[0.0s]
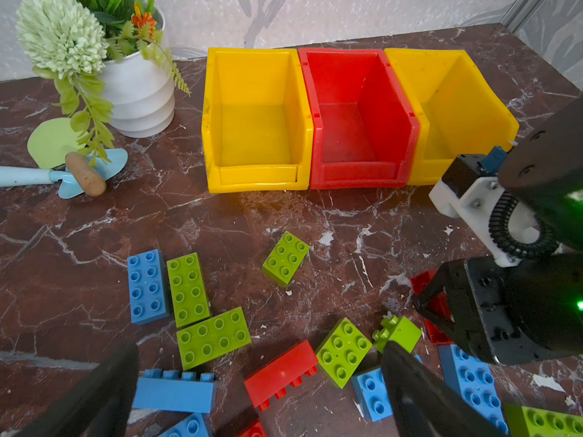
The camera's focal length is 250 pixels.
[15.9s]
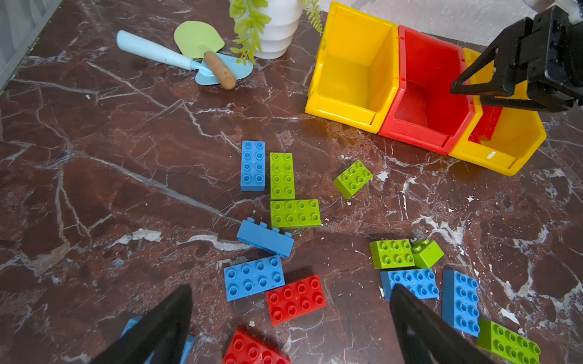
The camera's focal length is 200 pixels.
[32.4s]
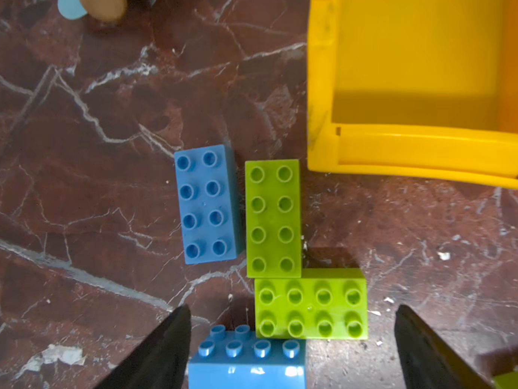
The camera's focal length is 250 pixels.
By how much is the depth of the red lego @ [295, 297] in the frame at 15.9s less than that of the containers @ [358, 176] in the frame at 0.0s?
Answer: 6.5 cm
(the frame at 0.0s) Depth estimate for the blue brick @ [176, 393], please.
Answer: ~19.7 cm
